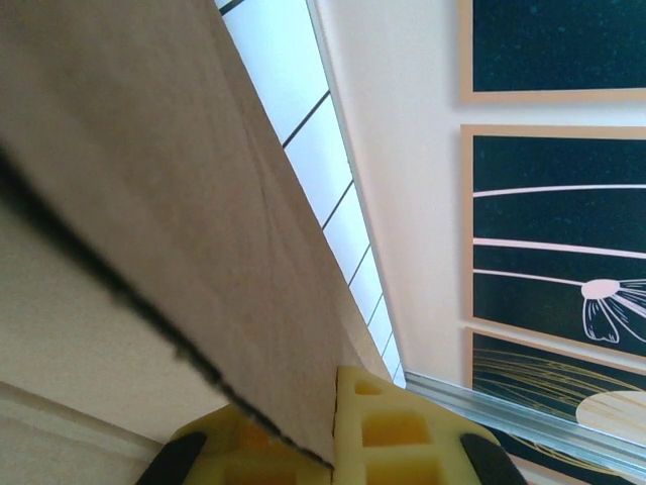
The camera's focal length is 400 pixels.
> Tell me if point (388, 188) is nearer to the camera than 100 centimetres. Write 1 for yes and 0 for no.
1
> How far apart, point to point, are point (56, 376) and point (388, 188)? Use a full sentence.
Point (388, 188) lies at a distance from point (56, 376) of about 36.3 centimetres.
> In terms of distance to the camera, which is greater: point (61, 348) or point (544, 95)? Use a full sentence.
In terms of distance to the camera, between point (61, 348) and point (544, 95) the larger belongs to point (544, 95).
